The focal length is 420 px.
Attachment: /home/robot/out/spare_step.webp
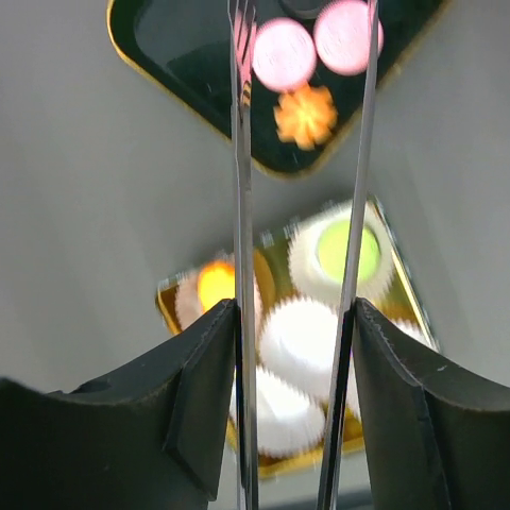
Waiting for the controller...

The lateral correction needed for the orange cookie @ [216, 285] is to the left.
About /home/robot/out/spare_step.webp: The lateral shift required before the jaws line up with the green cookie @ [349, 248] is 0.039 m right.
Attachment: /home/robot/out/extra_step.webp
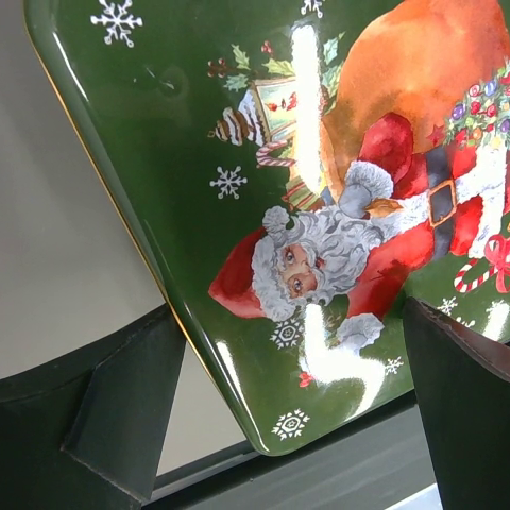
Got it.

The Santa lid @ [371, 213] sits 0.122 m from the camera.
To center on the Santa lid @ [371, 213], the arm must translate right.
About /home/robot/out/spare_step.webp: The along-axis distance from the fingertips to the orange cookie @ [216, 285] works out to 0.096 m.
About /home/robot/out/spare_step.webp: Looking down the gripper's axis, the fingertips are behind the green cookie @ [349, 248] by 0.112 m.
